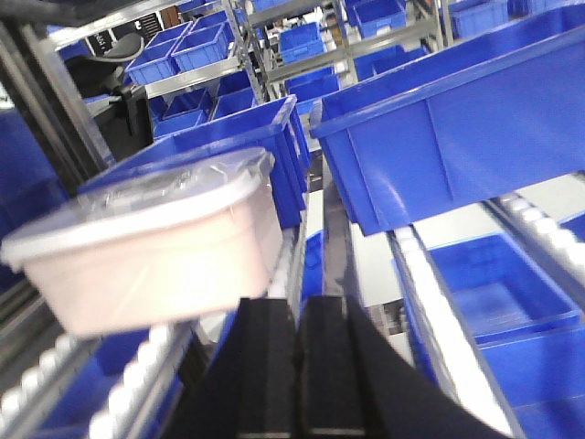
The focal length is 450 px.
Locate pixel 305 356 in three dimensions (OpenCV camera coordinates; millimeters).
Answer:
(3, 31, 92)

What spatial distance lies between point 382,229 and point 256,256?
20.4cm

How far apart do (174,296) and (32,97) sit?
57.0cm

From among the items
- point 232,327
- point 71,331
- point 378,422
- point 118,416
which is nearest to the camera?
point 378,422

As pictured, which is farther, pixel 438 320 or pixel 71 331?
pixel 71 331

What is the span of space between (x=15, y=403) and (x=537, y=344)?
2.781 ft

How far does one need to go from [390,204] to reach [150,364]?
35.7 centimetres

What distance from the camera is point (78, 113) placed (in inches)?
35.17

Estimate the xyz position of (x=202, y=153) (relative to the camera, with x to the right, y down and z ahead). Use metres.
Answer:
(-0.140, -0.079, 0.709)

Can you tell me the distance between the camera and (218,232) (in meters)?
0.48

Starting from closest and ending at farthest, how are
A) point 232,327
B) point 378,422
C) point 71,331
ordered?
point 378,422, point 232,327, point 71,331

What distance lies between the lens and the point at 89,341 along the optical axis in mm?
605

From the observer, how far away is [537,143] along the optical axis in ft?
1.88

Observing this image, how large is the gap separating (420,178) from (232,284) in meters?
0.28

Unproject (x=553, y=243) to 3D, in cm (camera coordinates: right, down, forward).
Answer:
(30.0, 4.6, 52.8)

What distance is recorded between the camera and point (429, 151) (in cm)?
57.8

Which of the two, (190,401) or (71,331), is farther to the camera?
(71,331)

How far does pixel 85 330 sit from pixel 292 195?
35.6 centimetres

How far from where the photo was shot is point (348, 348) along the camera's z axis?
96 millimetres

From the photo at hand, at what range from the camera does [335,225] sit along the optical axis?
0.70 meters

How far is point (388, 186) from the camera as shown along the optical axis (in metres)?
0.61

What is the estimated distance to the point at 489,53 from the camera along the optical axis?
84.9 cm

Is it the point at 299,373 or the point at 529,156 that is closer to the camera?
the point at 299,373
